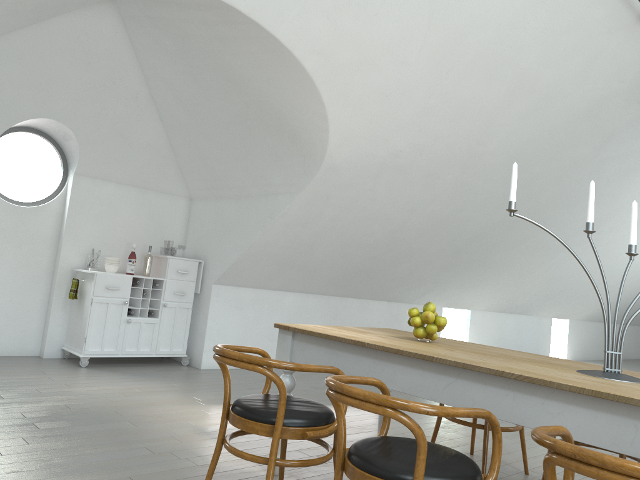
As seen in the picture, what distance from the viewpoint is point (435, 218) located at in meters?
6.43

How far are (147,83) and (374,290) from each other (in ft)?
13.1

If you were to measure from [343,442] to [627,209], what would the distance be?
300 inches

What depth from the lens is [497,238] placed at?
745 centimetres

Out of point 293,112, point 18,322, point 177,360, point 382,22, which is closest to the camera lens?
point 382,22

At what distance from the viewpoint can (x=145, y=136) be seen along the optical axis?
224 inches

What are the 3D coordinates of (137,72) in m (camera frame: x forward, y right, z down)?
(5.13, -1.69, -1.39)

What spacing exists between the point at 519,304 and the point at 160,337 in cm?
690

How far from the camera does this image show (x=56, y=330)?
5.59 meters

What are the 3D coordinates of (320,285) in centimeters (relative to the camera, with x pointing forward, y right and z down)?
(688, 0, 77)

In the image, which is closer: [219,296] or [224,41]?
[224,41]

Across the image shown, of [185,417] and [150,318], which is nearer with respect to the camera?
[185,417]

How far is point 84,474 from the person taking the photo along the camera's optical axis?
268 cm

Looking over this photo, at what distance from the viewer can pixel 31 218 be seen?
555 cm

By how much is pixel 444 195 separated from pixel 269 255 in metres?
2.01

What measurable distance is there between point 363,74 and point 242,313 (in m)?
3.23

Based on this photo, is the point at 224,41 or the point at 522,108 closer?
the point at 224,41

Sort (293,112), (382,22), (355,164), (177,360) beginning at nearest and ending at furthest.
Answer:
1. (382,22)
2. (293,112)
3. (355,164)
4. (177,360)

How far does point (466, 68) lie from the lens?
4.50 metres

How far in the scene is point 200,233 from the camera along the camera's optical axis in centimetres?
635

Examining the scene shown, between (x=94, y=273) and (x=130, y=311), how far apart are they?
0.57m

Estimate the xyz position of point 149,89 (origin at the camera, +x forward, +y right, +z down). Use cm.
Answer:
(529, -163, -128)

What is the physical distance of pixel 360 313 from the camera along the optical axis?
7.62 meters
